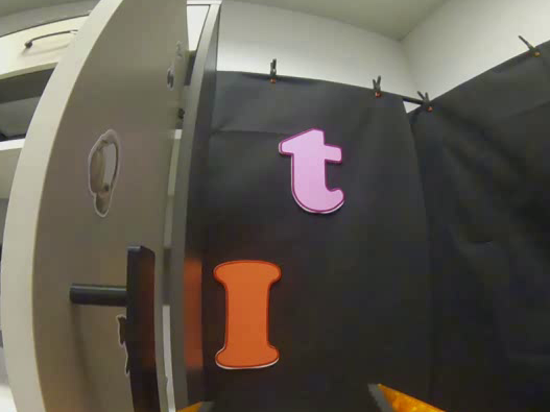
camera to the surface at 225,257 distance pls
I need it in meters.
I'd estimate 0.835 meters.
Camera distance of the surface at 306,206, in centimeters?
Roughly 92.1 centimeters from the viewpoint.
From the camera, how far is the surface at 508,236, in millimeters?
The camera is 727 millimeters from the surface at 508,236.
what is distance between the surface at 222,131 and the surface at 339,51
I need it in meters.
Roughly 1.214 meters.
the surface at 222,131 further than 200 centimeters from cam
no
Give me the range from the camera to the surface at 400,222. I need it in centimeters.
About 95.2 centimeters from the camera.
